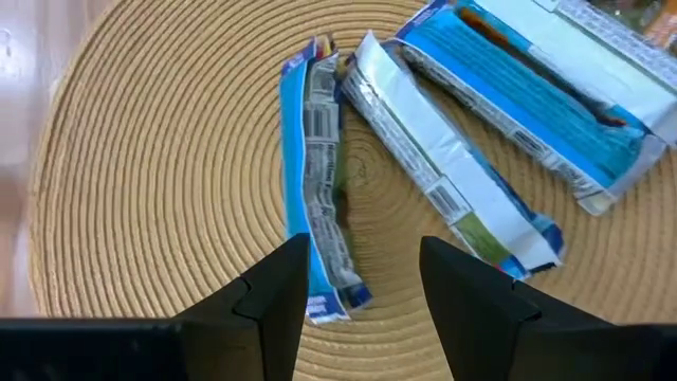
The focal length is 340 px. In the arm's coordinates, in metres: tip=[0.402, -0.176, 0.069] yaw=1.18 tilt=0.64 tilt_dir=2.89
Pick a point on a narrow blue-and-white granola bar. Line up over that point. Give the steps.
Narrow blue-and-white granola bar: at (316, 201)
Going straight down, the gripper lands at: (375, 268)
Error right in the image ≈ -0.027 m
Error up in the image ≈ 0.028 m
Image right, in the arm's axes = (cos(yaw), sin(yaw)) = (cos(1.18), sin(1.18)) = (0.381, 0.925)
Image up, in the arm's axes = (-sin(yaw), cos(yaw)) = (-0.925, 0.381)
Move = error right · image right + error up · image up = -0.027 · (0.381, 0.925) + 0.028 · (-0.925, 0.381) = (-0.036, -0.014) m
Goal = tip + move = (0.402, -0.176) + (-0.036, -0.014) = (0.366, -0.190) m
Length of the move = √((-0.036)² + (-0.014)²) = 0.039 m
Lined up already (within 0.02 m)? 0.039 ≥ 0.02, so no
